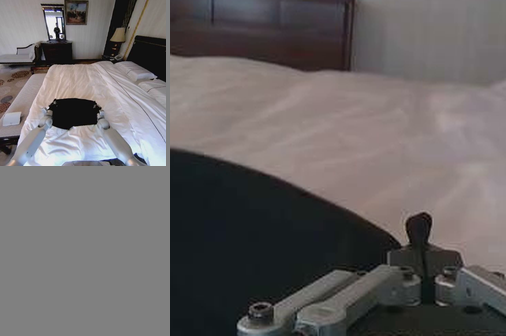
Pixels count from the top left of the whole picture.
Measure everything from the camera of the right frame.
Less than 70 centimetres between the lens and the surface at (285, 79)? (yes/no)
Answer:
No
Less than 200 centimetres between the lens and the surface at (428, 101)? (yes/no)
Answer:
Yes
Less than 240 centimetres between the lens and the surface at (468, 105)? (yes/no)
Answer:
Yes
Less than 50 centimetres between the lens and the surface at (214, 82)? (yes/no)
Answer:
No
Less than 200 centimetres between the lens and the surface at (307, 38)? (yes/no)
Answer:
No
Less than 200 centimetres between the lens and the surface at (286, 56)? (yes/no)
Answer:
No
